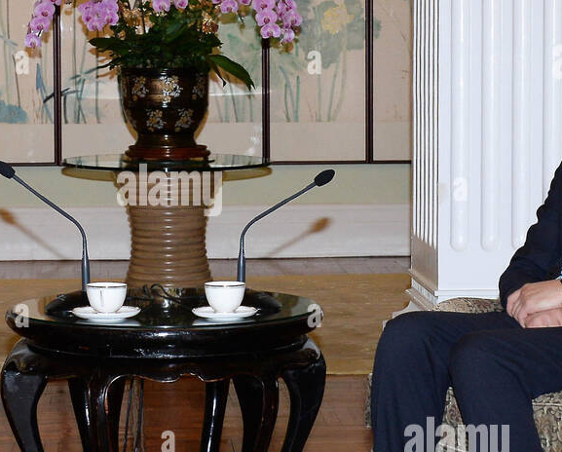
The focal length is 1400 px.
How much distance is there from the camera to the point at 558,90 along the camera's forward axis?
4.72 m

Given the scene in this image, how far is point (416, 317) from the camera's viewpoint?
303cm

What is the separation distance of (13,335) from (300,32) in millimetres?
3220

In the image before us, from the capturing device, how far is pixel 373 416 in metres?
3.00

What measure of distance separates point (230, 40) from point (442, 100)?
3.79 m

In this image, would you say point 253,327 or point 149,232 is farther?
point 149,232

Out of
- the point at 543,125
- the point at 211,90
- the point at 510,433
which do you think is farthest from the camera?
the point at 211,90

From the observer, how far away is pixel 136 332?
9.58 feet

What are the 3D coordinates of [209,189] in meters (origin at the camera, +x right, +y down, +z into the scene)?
(-0.28, -0.14, 5.50)

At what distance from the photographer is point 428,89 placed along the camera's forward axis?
16.0 feet

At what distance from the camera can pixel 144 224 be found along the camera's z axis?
5.42 metres

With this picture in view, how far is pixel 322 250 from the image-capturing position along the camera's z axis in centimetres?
847

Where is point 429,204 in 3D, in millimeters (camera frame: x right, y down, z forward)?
(510, -76, 4908)

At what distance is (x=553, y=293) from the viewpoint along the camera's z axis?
3.01 meters

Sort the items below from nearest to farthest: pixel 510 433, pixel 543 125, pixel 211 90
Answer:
pixel 510 433, pixel 543 125, pixel 211 90

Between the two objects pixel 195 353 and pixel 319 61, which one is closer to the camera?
pixel 195 353

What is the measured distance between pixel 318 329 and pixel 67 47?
305 centimetres

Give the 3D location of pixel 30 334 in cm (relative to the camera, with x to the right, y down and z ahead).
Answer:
(-55, 24, 305)

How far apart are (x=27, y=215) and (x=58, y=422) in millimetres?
3961

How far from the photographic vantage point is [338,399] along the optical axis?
192 inches

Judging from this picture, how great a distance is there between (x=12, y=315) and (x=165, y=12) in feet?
7.41

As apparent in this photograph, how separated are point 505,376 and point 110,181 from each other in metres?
5.75

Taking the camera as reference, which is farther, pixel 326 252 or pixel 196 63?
pixel 326 252
